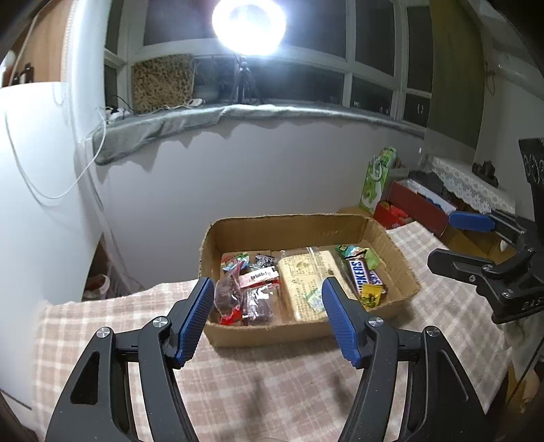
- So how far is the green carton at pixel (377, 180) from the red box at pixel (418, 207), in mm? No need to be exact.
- The green carton at pixel (377, 180) and the red box at pixel (418, 207) are 223 millimetres apart.
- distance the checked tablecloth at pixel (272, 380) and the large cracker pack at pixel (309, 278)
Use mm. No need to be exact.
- A string stretched from the checked tablecloth at pixel (272, 380) to the large cracker pack at pixel (309, 278) would measure 130 millimetres.
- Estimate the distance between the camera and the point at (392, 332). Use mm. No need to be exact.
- From the viewpoint of this photo, the point at (392, 332) is 63 millimetres away.
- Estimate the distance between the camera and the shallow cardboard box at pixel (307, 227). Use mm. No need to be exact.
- The camera sees the shallow cardboard box at pixel (307, 227) at a depth of 324 millimetres.
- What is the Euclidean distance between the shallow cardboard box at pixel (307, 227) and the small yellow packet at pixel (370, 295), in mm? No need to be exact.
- Going straight from the shallow cardboard box at pixel (307, 227) to the small yellow packet at pixel (370, 295) covers 142 millimetres.
